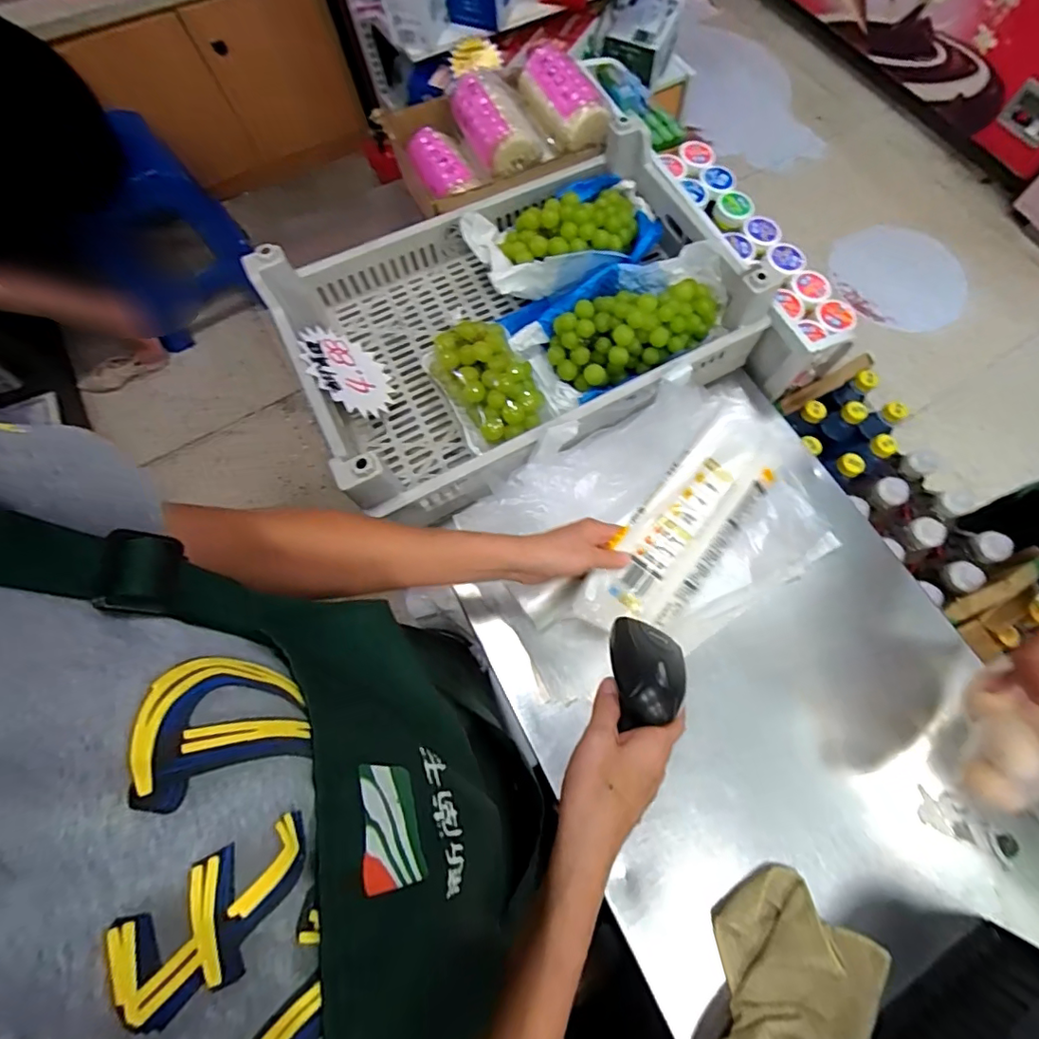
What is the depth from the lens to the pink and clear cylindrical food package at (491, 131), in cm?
77.8
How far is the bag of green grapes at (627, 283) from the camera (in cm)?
70.2
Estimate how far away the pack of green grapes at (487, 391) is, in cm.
67.2
